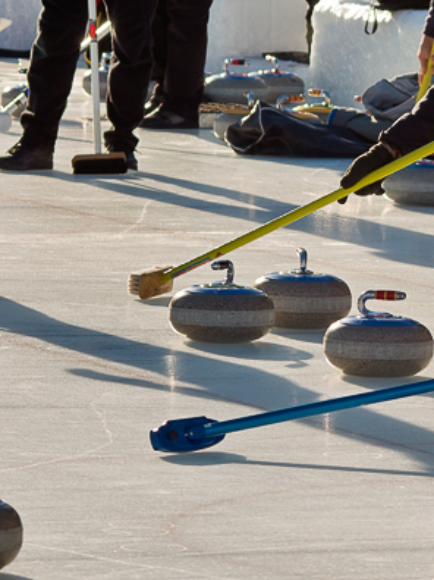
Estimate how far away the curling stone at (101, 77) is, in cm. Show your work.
Edges: (104, 52), (101, 101)
Real size: about 36.4 cm
Size in pixels = sqrt((104 - 101)^2 + (101 - 52)^2) = 49 px
Focal length: about 3480 px
Depth = focal length * real size / size in pixels = 3480 * 36.4 / 49 = 2585.1 cm
